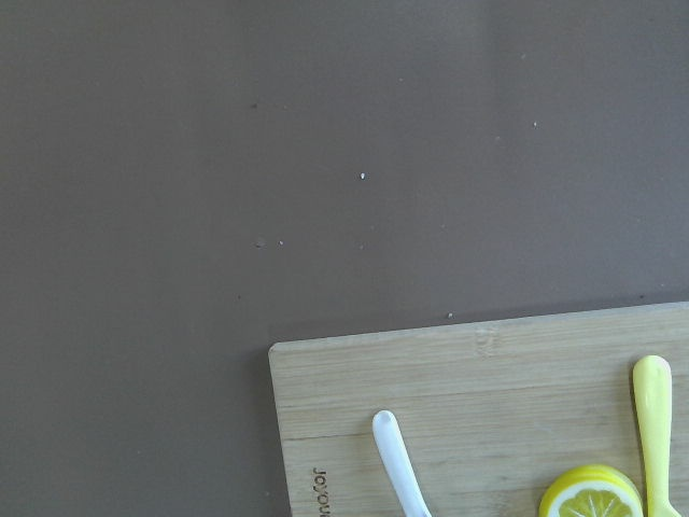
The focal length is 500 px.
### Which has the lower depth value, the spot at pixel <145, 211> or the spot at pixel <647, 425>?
spot at pixel <647, 425>

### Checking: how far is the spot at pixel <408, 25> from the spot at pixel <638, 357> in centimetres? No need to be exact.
25

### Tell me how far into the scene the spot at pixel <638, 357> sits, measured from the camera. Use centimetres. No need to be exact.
30

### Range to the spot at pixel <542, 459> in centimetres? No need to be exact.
32

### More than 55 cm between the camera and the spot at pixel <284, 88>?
No

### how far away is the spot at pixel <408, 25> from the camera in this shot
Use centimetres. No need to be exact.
32

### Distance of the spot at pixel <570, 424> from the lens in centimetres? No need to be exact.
31

